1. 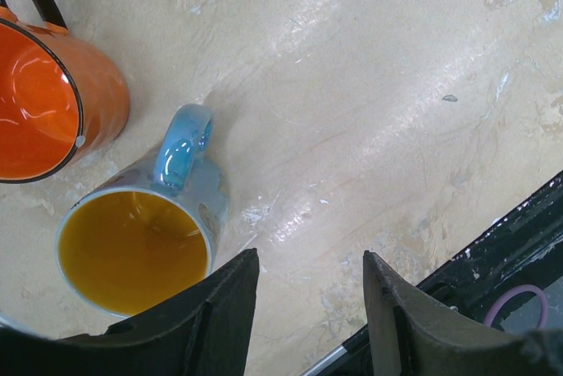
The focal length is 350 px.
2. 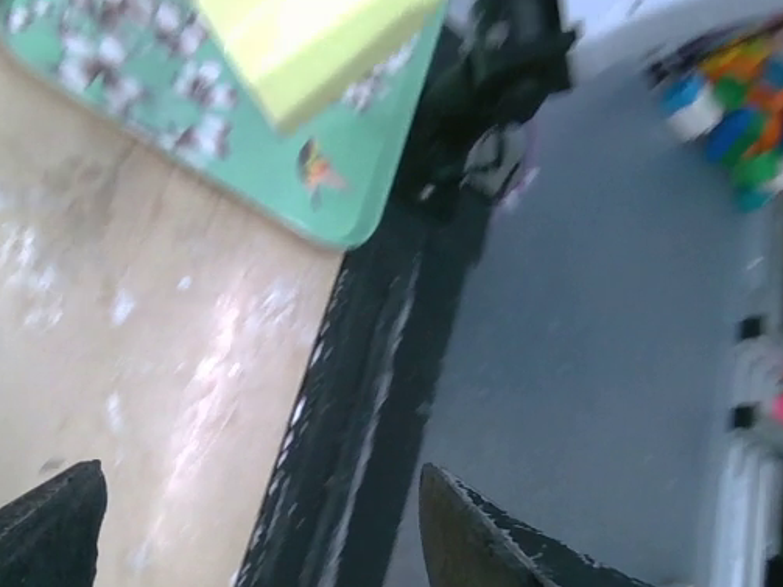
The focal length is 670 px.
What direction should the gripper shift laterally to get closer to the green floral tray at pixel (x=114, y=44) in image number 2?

left

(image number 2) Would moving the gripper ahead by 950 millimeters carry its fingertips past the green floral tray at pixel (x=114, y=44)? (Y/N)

Y

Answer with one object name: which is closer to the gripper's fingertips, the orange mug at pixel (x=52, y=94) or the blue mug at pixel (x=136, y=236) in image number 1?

blue mug

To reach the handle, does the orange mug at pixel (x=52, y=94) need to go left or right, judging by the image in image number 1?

right

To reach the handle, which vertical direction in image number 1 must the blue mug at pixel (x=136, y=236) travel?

up

